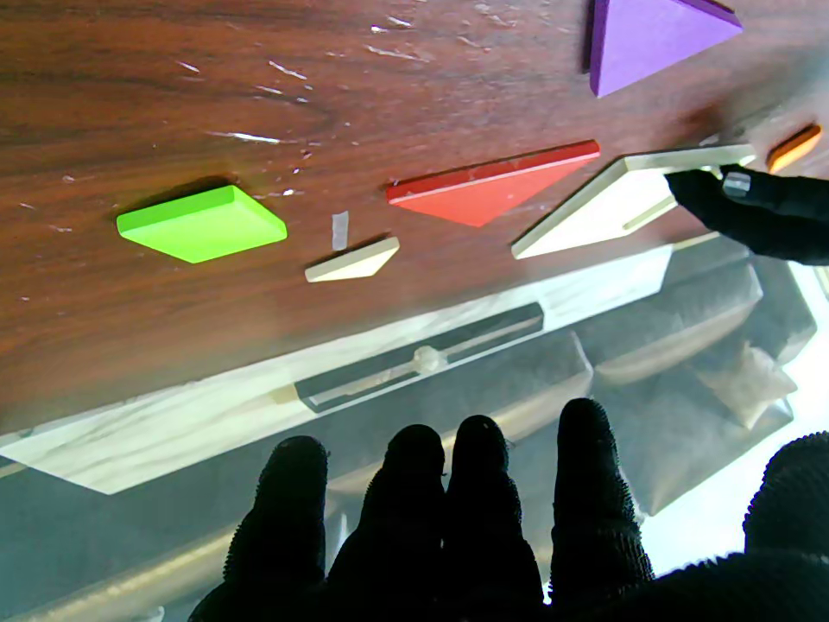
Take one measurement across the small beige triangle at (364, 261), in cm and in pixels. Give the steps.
Real size ~ 6.5 cm
Endpoints: (311, 282), (398, 249)
Size in the image = sqrt((398 - 311)**2 + (282 - 249)**2) = 93 px
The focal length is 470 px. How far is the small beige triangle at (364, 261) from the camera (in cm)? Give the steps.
Depth = focal length * real size / size in the image = 470 * 6.5 / 93 = 32.8 cm
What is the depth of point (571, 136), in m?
0.266
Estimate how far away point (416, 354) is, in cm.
67.2
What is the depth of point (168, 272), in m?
0.259
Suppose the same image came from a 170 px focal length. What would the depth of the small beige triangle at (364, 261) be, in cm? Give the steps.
Depth = focal length * real size / size in the image = 170 * 6.5 / 93 = 11.9 cm
